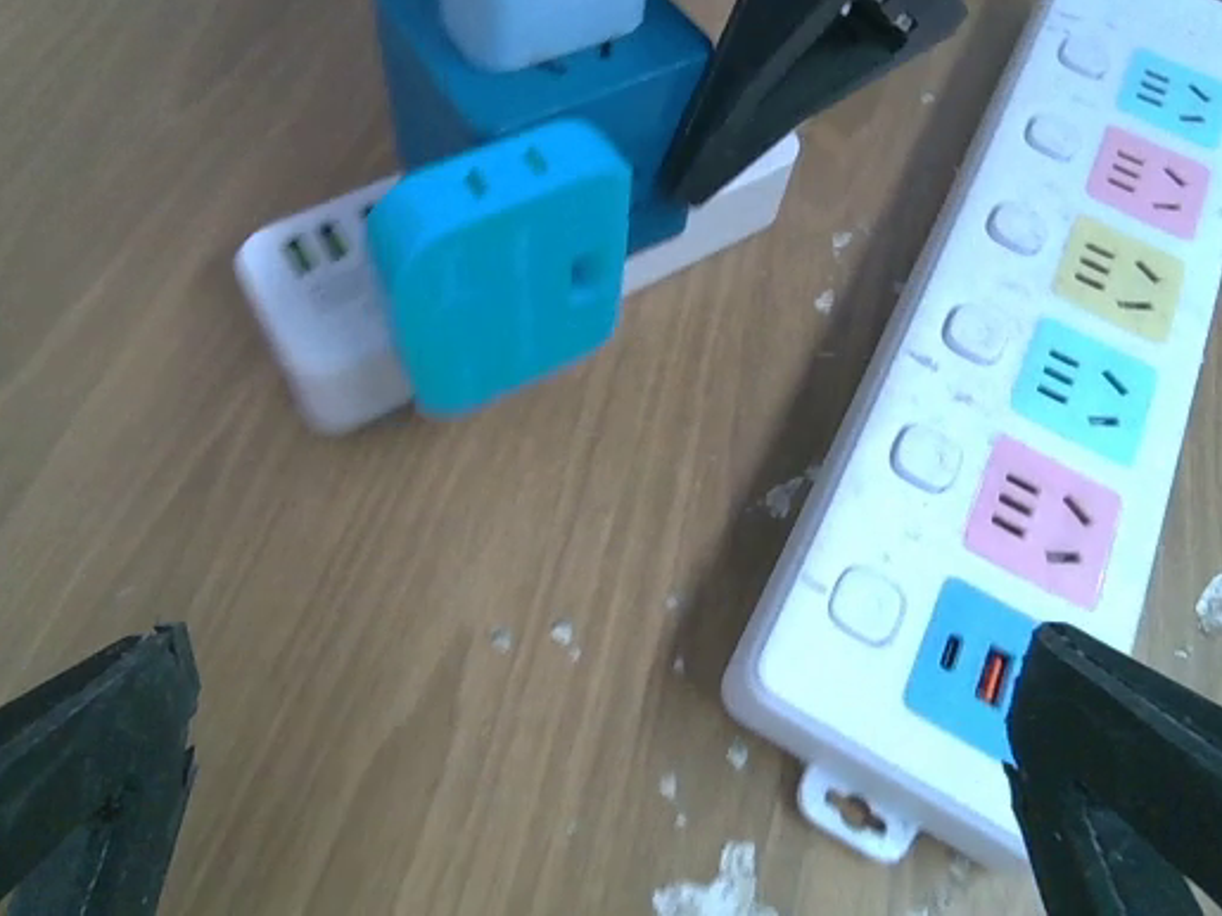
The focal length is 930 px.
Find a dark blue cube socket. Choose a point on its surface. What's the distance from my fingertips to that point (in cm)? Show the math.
Where the fingertips would meet: at (599, 690), depth ≈ 9.5 cm
Dark blue cube socket: at (629, 86), depth ≈ 19.4 cm
Forward = object depth - fingertip depth = 19.4 - 9.5 = 9.9 cm
Right of the fingertips ≈ 0.7 cm
Down from the fingertips ≈ -9.0 cm
Straight-line distance = √(forward² + right² + down²) = √(9.9² + 0.7² + (-9.0)²) = 13.4 cm
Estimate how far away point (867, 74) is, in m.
0.221
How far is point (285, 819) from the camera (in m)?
0.205
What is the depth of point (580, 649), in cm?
22.9
